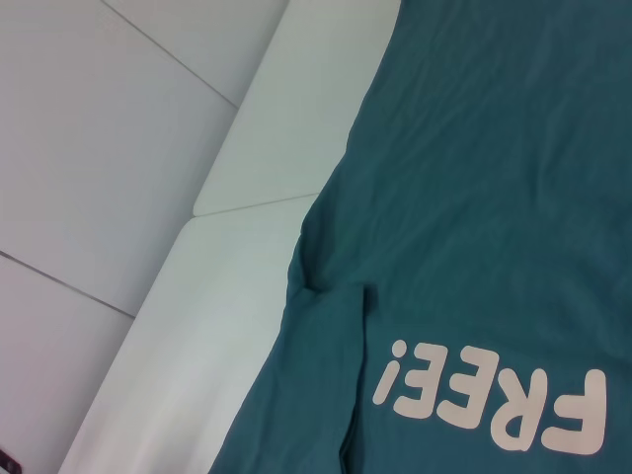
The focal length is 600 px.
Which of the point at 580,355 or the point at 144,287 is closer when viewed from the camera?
the point at 580,355

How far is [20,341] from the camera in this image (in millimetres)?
877

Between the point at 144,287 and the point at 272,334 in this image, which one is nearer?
the point at 272,334

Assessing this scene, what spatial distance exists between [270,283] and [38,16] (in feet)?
1.786

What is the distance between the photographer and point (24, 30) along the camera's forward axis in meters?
0.848

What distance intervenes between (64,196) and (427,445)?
2.316ft

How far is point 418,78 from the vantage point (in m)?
0.633

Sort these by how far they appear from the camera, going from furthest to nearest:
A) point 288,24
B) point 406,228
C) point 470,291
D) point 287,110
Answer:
point 288,24 → point 287,110 → point 406,228 → point 470,291

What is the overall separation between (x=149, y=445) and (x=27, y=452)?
327mm

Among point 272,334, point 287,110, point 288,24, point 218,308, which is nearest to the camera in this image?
point 272,334

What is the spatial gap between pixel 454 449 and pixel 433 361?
0.066m

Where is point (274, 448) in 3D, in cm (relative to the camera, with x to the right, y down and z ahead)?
(-3.9, 17.1, 49.4)

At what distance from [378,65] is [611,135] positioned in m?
0.353

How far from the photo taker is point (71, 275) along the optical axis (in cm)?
91.5

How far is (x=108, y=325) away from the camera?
0.954 meters

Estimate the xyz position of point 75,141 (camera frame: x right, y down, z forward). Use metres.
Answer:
(-0.368, -0.148, 0.905)

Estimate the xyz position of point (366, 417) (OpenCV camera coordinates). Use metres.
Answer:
(0.034, 0.132, 0.447)

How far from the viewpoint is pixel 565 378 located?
1.156 ft

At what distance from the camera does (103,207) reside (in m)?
0.936

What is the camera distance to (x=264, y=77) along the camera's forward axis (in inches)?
39.21

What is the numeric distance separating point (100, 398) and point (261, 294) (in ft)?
1.123

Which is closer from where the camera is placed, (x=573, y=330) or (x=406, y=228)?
(x=573, y=330)

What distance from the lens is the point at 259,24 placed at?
1076 millimetres
